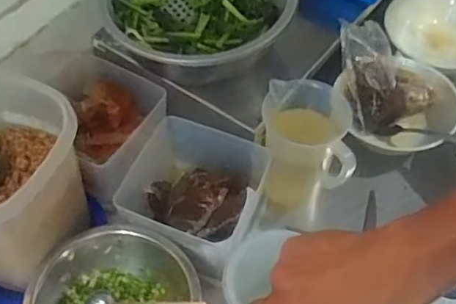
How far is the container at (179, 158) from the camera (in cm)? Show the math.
Edges: (129, 168), (250, 228)
Actual size ≈ 15.5 cm
Size in the image = √((250 - 129)² + (228 - 168)²) = 135 px
Focal length ≈ 590 px
Depth = focal length · actual size / size in the image = 590 · 15.5 / 135 = 67.7 cm
